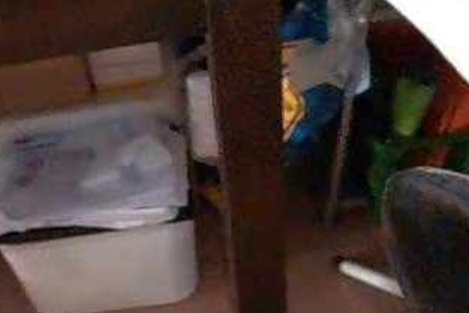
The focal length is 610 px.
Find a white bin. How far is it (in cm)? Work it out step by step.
Pixel: (143, 265)
Edge pixels: (21, 282), (195, 259)
Apparent size = √((195 − 21)² + (282 − 259)²) = 176 px
Real size ≈ 29.9 cm
Depth = focal length × real size / apparent size = 610 × 29.9 / 176 = 103.6 cm
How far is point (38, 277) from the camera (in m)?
1.033
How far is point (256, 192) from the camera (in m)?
0.641
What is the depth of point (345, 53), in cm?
84.8
